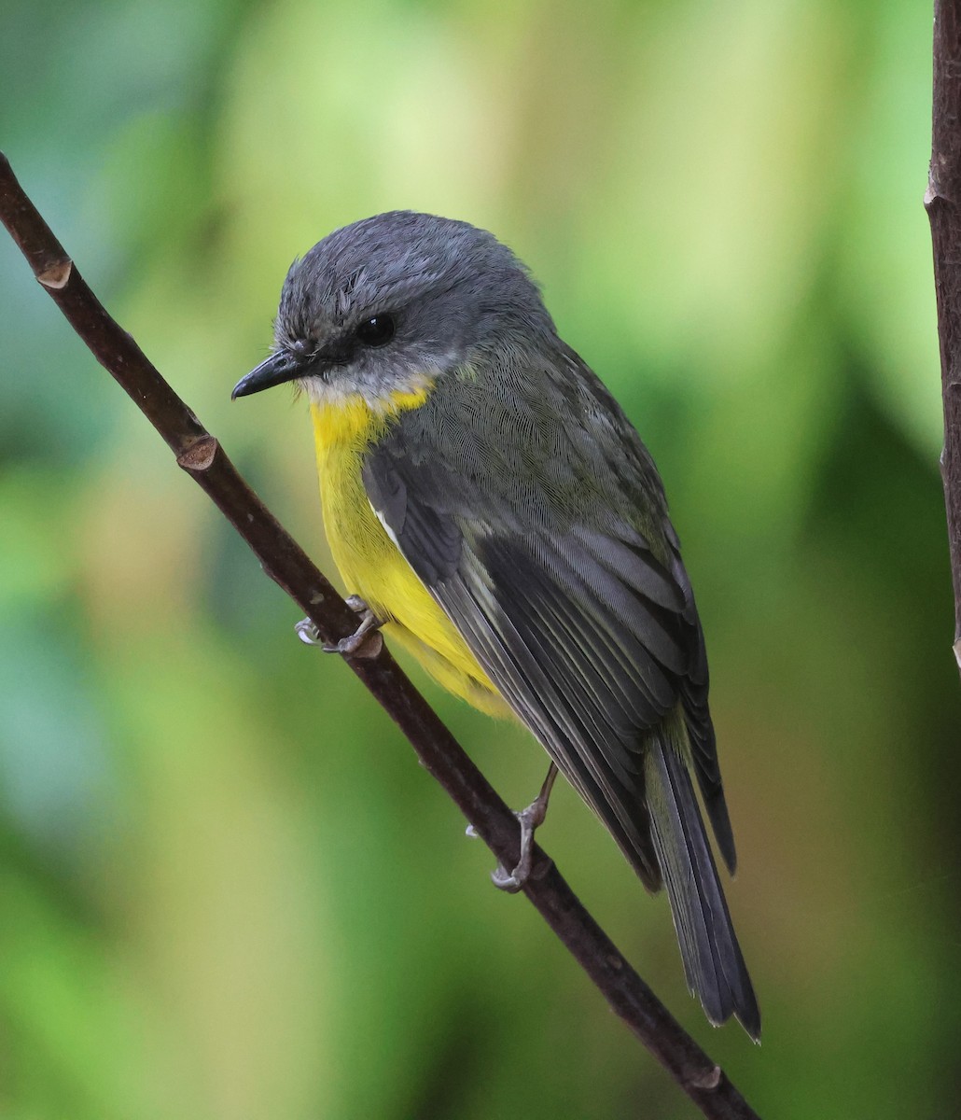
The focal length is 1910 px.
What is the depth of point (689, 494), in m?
0.333
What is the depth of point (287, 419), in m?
0.335
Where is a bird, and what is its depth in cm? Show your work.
Location: (513, 541)
Endpoints: (345, 228), (759, 1034)
Span in the image = sqrt((759 - 345)^2 + (1034 - 228)^2) = 906 px
Real span: about 13.4 cm
Distance = focal length * real span / span in the image = 1910 * 13.4 / 906 = 28.2 cm
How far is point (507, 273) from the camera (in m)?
0.302
